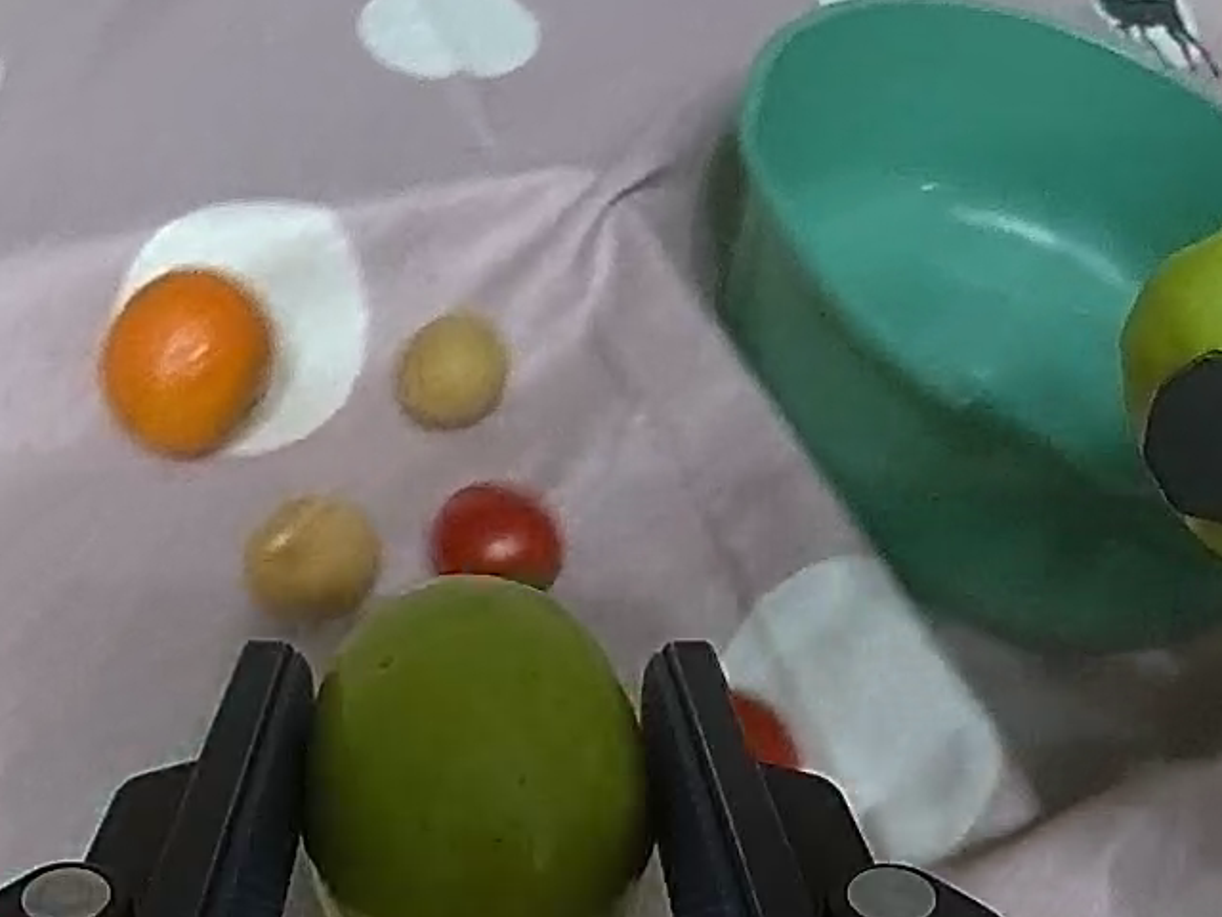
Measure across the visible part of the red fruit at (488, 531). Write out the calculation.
Real size ≈ 2.8 cm
Edge pixels: (435, 524), (561, 542)
Size in the image = √((561 − 435)² + (542 − 524)²) = 127 px
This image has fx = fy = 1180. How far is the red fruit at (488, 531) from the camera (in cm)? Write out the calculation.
Depth = focal length × real size / size in the image = 1180 × 2.8 / 127 = 26.0 cm
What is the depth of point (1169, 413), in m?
0.114
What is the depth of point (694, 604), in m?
0.253
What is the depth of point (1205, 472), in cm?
11.1
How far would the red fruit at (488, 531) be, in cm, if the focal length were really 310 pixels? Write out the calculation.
Depth = focal length × real size / size in the image = 310 × 2.8 / 127 = 6.8 cm
